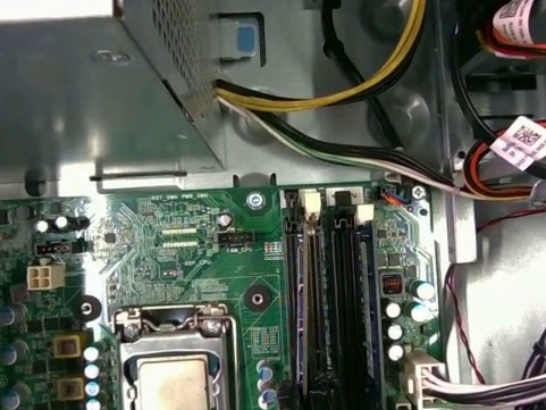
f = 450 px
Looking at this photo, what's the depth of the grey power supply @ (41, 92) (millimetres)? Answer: 88 millimetres
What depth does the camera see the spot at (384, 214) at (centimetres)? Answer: 20.1 centimetres
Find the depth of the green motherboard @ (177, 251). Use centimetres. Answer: 19.9 centimetres
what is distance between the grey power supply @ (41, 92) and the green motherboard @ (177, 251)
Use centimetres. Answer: 11.9 centimetres
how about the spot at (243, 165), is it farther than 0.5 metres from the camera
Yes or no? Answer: no
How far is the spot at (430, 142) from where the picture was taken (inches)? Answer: 8.4 inches
